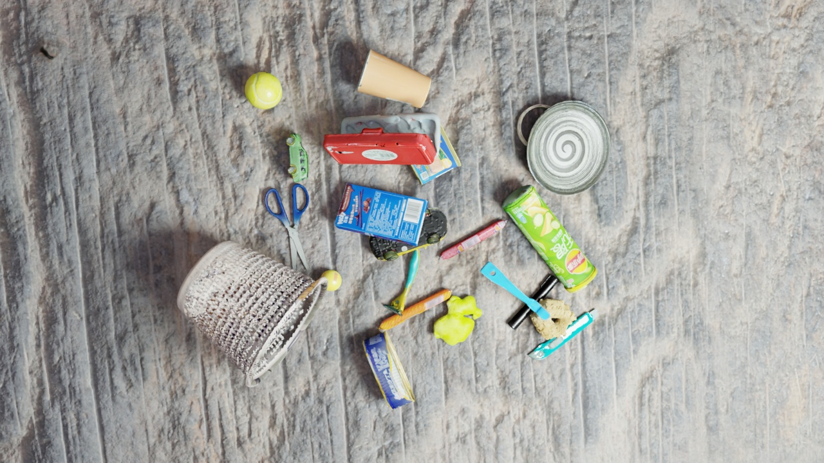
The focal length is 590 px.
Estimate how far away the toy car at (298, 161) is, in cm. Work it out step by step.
Edges: (296, 133), (299, 182)
Real size parallel to the image plane ~ 9.1 cm
Size in the image = sqrt((299 - 296)**2 + (182 - 133)**2) = 49 px
Distance from the camera = focal length * real size / size in the image = 590 * 9.1 / 49 = 109.6 cm
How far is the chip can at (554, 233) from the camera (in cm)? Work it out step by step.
Edges: (513, 191), (586, 285)
Real size parallel to the image plane ~ 22.7 cm
Size in the image = sqrt((586 - 513)**2 + (285 - 191)**2) = 119 px
Distance from the camera = focal length * real size / size in the image = 590 * 22.7 / 119 = 112.5 cm
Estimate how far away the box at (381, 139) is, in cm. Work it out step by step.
Edges: (323, 139), (439, 139)
Real size parallel to the image plane ~ 20.5 cm
Size in the image = 439 - 323 = 116 px
Distance from the camera = focal length * real size / size in the image = 590 * 20.5 / 116 = 104.3 cm
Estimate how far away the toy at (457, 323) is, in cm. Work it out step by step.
Edges: (471, 295), (444, 342)
Real size parallel to the image plane ~ 10.4 cm
Size in the image = sqrt((471 - 444)**2 + (342 - 295)**2) = 54 px
Distance from the camera = focal length * real size / size in the image = 590 * 10.4 / 54 = 113.6 cm
